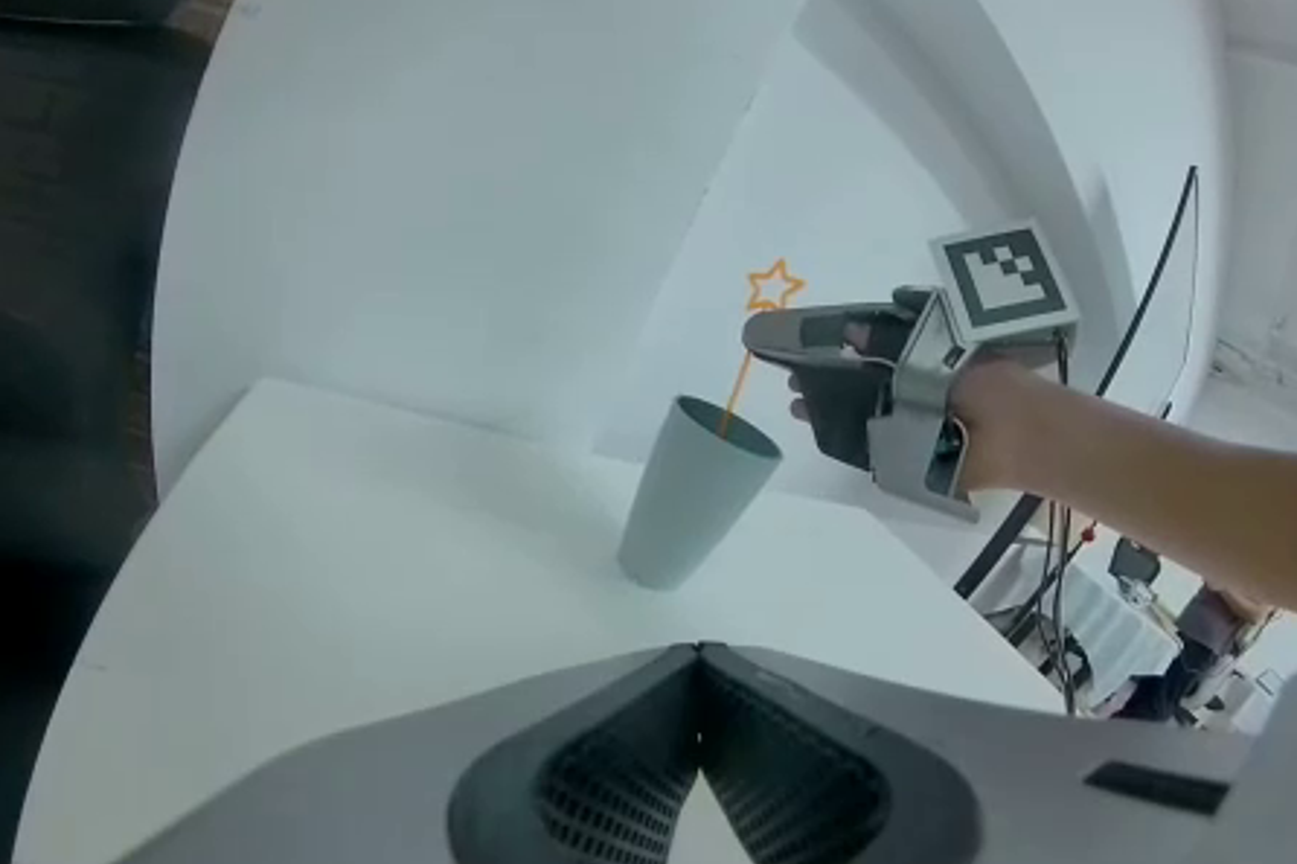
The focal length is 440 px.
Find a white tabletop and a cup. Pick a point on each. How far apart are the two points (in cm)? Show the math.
White tabletop: at (335, 539), depth ≈ 20.1 cm
Cup: at (693, 498), depth ≈ 26.3 cm
Difference across the image ≈ 19.8 cm
Depth difference = 26.3 − 20.1 = 6.2 cm
Straight-line distance = √(difference across the image² + depth difference²) = √(19.8² + 6.2²) = 20.7 cm
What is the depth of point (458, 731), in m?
0.065
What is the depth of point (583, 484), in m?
0.378
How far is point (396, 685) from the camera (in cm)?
15.7
